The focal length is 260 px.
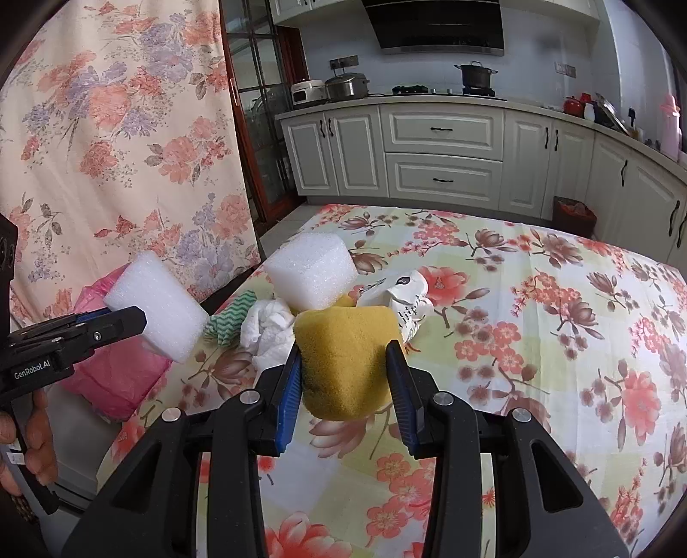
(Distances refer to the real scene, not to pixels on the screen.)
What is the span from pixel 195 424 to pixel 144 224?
536 millimetres

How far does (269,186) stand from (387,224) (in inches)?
73.31

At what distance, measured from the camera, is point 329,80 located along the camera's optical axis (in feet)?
4.738

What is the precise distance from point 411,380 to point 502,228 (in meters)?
0.375

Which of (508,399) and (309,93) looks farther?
(309,93)

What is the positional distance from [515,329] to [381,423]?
160 mm

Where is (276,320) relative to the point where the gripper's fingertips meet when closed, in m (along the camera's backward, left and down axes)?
(-0.105, 0.064, -0.003)

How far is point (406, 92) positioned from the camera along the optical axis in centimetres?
133.4

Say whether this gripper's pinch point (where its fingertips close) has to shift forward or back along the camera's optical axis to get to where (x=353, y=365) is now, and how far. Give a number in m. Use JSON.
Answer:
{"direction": "back", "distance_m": 0.031}

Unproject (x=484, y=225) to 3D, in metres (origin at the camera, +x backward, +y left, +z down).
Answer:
(-0.375, -0.222, -0.093)

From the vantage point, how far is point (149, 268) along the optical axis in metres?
0.153

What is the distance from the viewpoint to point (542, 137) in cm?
97.9

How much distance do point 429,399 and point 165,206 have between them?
24.10 inches

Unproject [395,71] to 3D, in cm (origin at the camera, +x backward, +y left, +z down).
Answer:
(-148.6, -37.4, -158.5)

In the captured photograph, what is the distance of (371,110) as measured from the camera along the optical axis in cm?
135.4

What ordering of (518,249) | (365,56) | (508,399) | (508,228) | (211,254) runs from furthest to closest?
(365,56) > (211,254) > (508,228) > (518,249) > (508,399)

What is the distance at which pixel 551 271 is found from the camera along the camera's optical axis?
10.75 inches

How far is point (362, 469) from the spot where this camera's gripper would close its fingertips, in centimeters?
10.6

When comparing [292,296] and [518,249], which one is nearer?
[292,296]

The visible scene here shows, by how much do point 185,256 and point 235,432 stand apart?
59.8 cm

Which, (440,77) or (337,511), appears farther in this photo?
(440,77)

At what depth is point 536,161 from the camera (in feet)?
3.566

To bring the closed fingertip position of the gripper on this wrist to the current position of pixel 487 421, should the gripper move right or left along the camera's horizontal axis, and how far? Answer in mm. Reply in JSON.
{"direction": "right", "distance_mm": 45}

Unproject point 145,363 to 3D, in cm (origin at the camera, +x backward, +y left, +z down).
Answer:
(-24.0, 23.8, 9.5)

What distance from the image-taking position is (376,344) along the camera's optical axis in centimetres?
10.9

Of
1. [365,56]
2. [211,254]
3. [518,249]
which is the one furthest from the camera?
[365,56]

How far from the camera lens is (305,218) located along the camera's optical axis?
1.928m
